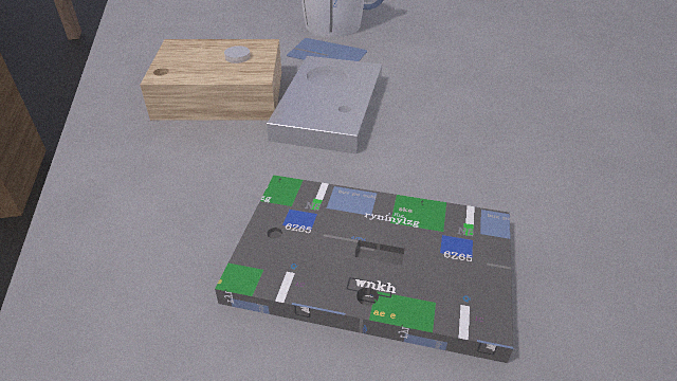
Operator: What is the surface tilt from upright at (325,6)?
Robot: approximately 4 degrees
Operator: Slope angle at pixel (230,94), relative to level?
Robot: approximately 90 degrees
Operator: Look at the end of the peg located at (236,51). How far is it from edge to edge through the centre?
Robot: approximately 26 millimetres
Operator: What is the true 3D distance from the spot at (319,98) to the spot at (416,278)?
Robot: approximately 232 millimetres
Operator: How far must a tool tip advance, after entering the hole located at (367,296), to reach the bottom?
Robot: approximately 9 millimetres
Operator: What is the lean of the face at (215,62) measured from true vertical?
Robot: approximately 90 degrees
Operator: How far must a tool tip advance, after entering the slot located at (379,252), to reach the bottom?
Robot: approximately 6 millimetres
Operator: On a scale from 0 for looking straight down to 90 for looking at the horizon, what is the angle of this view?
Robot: approximately 48 degrees
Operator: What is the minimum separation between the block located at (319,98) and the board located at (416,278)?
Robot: approximately 65 millimetres
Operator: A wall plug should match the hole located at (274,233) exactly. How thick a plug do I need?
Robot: approximately 11 millimetres
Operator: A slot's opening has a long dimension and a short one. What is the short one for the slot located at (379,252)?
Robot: approximately 16 millimetres
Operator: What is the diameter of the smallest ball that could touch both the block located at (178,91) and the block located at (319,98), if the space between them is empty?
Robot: approximately 5 millimetres
